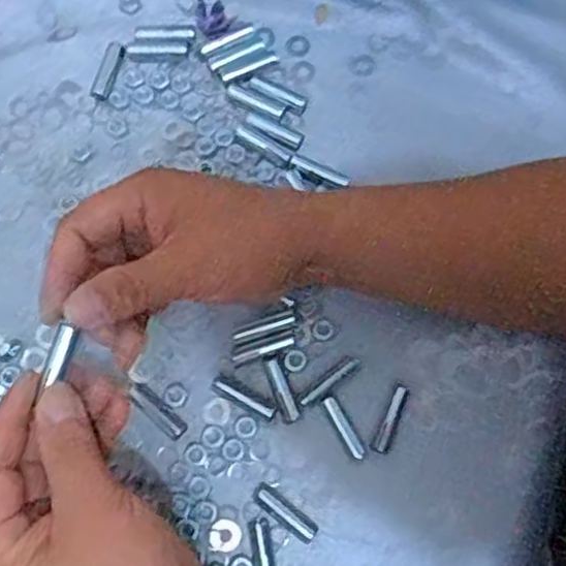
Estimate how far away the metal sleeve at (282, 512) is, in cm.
40.3
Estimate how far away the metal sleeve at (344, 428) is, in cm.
41.4
